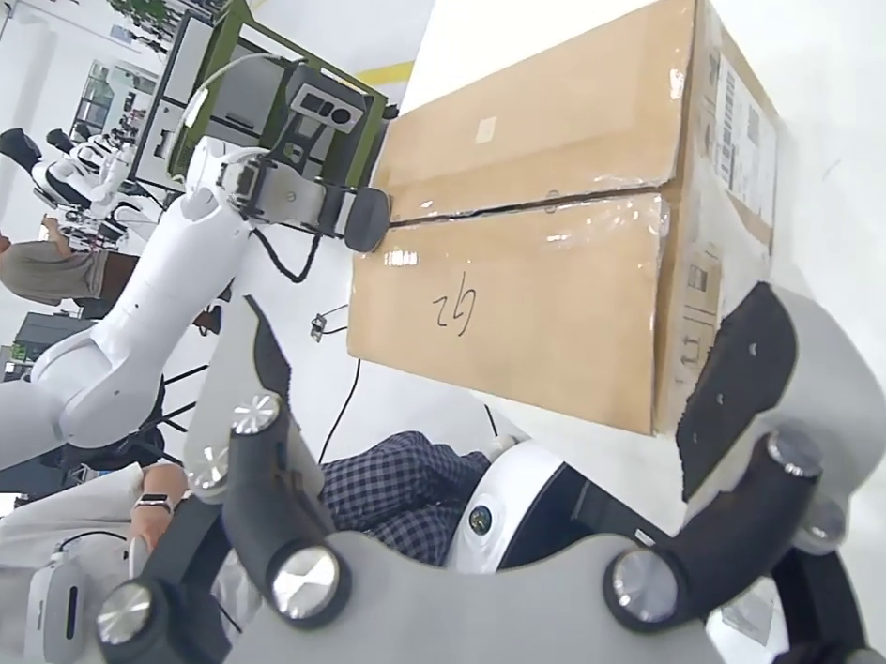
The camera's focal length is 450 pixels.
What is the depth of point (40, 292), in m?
2.23
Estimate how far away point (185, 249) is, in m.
0.48
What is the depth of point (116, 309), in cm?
50.4
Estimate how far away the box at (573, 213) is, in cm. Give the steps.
True size: about 24.4 cm
Endpoints: (528, 403), (620, 18)
Size in pixels = sqrt((620 - 528)^2 + (403 - 18)^2) = 396 px
Depth = focal length * true size / size in pixels = 450 * 24.4 / 396 = 27.7 cm
